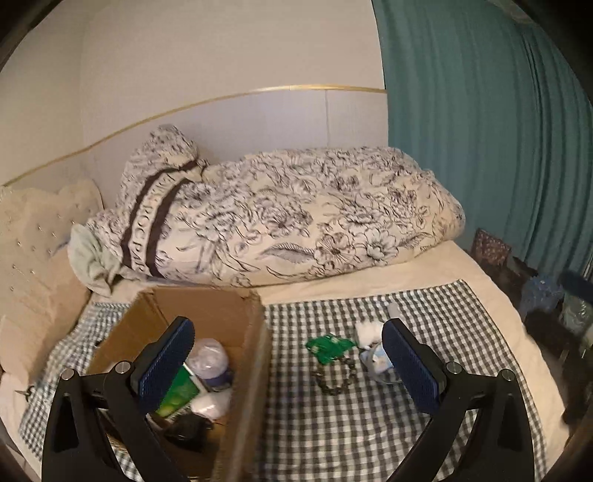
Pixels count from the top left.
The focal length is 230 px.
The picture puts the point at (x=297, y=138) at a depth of 109.0 cm.
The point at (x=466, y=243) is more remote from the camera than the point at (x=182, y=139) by 59.4 cm.
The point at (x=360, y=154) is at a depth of 75.5 cm.
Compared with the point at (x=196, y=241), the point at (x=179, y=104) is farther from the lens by 46.7 cm.
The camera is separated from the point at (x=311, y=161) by 72.4 cm.
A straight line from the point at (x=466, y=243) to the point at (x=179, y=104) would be 225.0 cm long.
